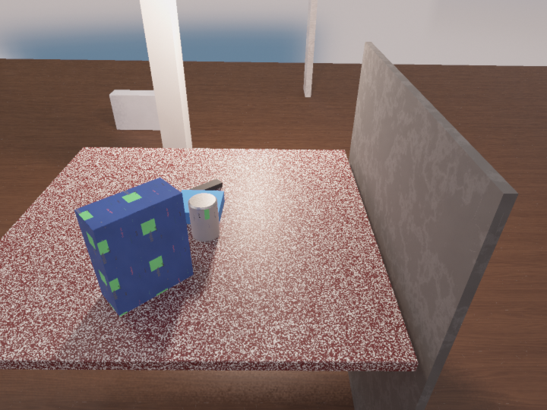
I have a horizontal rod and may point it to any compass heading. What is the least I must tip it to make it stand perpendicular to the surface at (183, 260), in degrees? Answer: around 0 deg
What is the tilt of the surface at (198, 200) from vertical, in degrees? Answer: around 90 deg
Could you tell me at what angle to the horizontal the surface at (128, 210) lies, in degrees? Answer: around 1 deg
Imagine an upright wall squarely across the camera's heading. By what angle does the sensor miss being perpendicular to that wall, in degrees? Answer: around 56 deg
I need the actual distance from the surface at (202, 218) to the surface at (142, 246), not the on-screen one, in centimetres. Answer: around 22 centimeters
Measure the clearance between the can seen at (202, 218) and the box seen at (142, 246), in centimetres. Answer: around 8 centimeters
